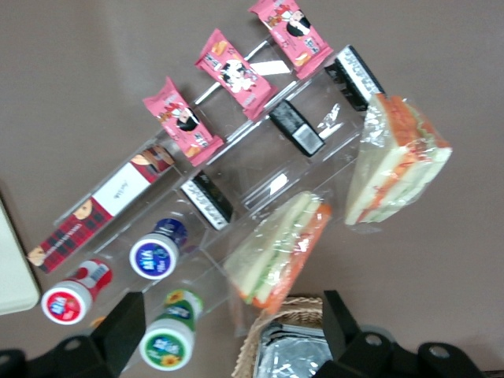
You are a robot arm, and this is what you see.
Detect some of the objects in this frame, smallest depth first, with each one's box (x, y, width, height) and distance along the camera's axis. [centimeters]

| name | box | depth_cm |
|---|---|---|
| wrapped sandwich | [345, 94, 107, 131] | 24.9 |
| wrapped sandwich | [224, 191, 108, 122] | 29.5 |
| small black box | [324, 45, 60, 67] | 33.9 |
| small black box | [269, 100, 55, 57] | 35.1 |
| small black box | [181, 171, 52, 60] | 37.5 |
| pink snack packet | [249, 0, 84, 79] | 39.8 |
| red plaid cookie box | [28, 145, 146, 127] | 40.4 |
| pink snack packet | [195, 29, 82, 90] | 40.8 |
| pink snack packet | [143, 76, 80, 90] | 43.0 |
| clear plastic display rack | [71, 38, 292, 286] | 50.5 |
| silver foil packet | [254, 322, 78, 56] | 52.1 |
| woven basket | [232, 297, 90, 81] | 53.0 |
| white plastic object | [0, 200, 39, 115] | 57.3 |

